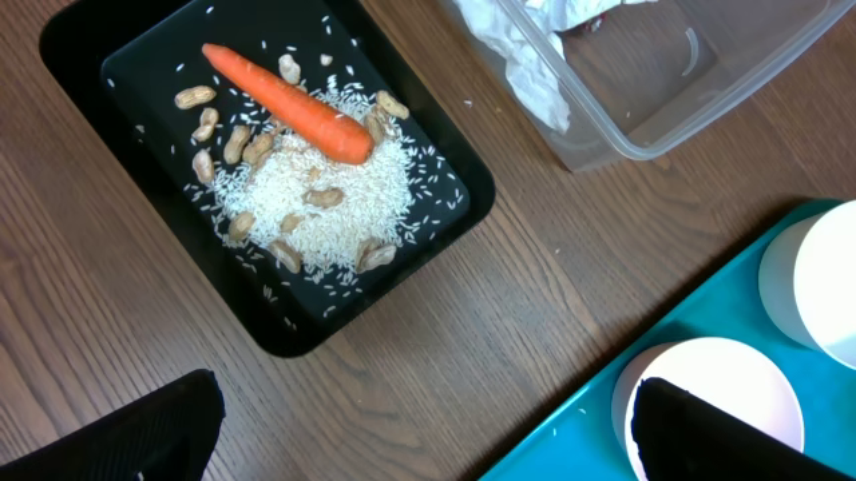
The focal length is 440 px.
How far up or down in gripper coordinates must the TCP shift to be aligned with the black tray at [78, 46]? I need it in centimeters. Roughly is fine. 6 up
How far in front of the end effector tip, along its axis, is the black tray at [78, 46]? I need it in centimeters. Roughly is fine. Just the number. 25
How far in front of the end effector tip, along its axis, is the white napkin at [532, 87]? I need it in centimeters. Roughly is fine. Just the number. 27
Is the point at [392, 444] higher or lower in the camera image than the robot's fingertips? lower
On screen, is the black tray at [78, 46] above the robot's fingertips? yes
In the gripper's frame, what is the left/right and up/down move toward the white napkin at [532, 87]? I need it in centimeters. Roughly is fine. 8 to the right / 3 up
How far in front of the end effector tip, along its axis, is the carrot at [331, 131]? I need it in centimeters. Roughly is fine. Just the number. 22
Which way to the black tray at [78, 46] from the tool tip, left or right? left
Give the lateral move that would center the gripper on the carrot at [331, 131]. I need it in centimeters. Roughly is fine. 6 to the left
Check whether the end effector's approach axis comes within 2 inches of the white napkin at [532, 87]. no
